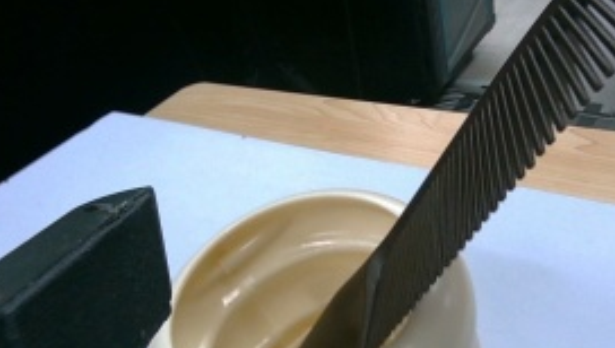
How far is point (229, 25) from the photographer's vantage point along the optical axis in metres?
1.470

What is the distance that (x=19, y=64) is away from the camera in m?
1.103

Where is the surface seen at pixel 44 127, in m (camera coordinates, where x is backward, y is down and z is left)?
(-1.161, -0.097, 0.564)

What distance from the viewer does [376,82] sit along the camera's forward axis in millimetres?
1493

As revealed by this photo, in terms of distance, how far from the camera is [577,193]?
0.977 feet

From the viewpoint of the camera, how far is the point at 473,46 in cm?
190.5

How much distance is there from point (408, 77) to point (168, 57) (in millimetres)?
695

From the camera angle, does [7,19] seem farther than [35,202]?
Yes

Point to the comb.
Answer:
(496, 132)

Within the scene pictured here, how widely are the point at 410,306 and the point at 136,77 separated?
50.96 inches

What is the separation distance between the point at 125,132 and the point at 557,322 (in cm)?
42.6

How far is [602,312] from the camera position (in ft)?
0.684

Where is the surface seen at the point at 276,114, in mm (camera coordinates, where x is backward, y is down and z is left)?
(-492, -57, 27)

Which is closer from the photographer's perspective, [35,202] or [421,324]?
[421,324]

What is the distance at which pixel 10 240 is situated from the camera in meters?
0.406

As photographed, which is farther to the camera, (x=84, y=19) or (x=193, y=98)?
(x=84, y=19)

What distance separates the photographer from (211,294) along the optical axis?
174 millimetres

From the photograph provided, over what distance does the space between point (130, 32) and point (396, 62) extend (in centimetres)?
73.1
